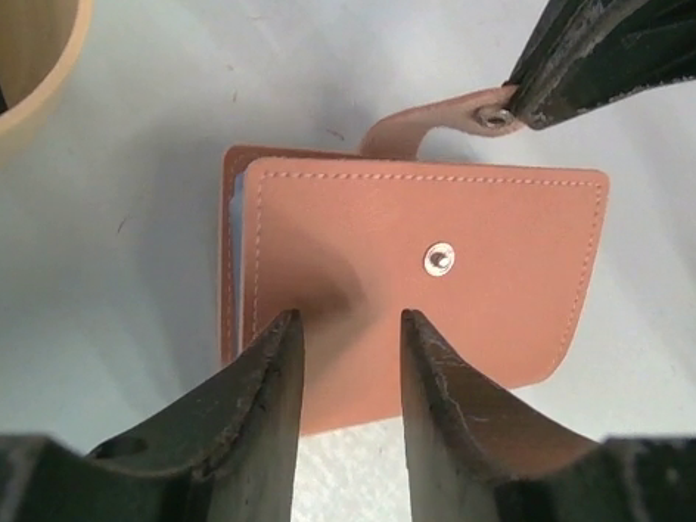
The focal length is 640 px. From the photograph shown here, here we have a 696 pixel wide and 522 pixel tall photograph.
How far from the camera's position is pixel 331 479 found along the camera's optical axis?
0.606ft

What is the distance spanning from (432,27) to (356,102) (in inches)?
1.82

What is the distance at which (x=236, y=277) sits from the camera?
0.154m

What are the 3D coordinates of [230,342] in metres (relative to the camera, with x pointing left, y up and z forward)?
(0.030, -0.021, 0.162)

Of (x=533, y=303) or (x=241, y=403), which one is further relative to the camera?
(x=533, y=303)

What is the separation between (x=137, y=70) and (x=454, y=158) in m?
0.107

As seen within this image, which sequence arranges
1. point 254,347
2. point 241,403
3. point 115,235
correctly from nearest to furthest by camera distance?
1. point 241,403
2. point 254,347
3. point 115,235

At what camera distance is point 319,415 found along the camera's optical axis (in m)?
0.168

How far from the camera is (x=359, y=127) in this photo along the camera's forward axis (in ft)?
0.660

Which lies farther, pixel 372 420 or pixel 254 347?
pixel 372 420

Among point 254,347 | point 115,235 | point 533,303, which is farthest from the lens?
point 533,303

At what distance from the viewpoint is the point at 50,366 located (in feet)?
0.496

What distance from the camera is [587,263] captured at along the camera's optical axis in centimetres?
18.7

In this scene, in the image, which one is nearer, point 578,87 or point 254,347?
point 254,347

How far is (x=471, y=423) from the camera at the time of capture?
0.081 m

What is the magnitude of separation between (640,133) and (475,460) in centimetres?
25.3

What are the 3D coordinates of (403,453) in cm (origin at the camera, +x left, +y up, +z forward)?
(-1.7, -6.0, 19.8)

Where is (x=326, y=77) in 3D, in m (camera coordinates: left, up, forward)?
(0.007, 0.057, 0.197)

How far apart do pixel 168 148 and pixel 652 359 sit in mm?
211

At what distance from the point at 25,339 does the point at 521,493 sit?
13.6 centimetres

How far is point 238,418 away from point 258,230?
0.217 feet

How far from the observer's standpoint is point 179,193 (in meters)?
0.171

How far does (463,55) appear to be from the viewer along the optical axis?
0.745 feet
